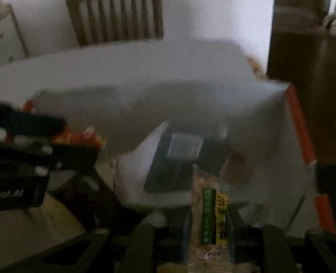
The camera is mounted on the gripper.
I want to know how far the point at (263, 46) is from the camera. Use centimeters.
The point at (263, 46) sits about 122.9 cm away.

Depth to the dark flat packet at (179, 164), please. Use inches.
8.1 in, roughly.

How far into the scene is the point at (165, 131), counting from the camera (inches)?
7.6 in from the camera.

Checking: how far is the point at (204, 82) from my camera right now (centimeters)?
23.8 cm.

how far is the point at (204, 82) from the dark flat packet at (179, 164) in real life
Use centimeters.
Somewhere around 8.1 cm.

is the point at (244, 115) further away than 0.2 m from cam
Yep

